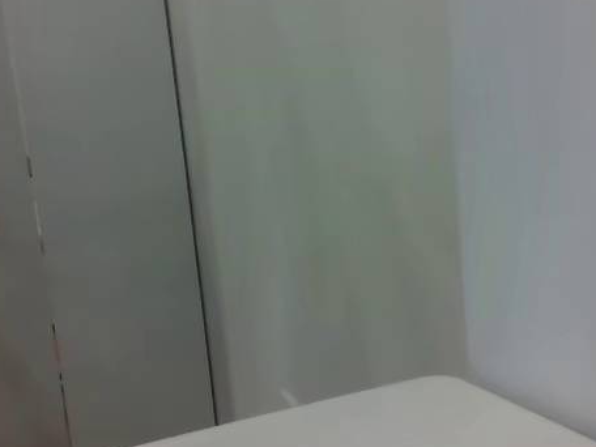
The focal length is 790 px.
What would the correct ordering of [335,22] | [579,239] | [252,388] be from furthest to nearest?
[252,388], [335,22], [579,239]

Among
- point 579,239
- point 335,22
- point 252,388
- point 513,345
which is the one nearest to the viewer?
point 579,239

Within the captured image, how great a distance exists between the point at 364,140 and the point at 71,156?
84.7 centimetres

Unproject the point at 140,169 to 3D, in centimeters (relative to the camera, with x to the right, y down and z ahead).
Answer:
(-35.5, -12.2, 178.8)

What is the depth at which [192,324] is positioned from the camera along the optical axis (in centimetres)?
188.1

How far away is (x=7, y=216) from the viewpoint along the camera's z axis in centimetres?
170.9

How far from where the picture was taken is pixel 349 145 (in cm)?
116.3

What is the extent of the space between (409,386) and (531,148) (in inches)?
10.86

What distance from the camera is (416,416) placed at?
0.701 meters

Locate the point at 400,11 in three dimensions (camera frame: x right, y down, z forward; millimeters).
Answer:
(129, -268, 997)

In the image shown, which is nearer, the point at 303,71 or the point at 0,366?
the point at 303,71

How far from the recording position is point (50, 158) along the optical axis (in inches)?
67.80

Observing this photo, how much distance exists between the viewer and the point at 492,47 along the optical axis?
0.656m

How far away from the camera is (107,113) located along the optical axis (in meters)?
1.752

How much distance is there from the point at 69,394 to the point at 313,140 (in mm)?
931

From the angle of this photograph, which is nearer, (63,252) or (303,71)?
(303,71)

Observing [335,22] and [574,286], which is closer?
[574,286]

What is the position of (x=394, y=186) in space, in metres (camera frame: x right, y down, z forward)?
(0.131, -0.051, 1.076)

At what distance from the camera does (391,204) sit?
1087mm

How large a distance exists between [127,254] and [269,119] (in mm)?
590

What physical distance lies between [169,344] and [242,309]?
298 mm

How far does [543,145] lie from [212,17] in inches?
41.46

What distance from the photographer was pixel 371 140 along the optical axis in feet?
3.629
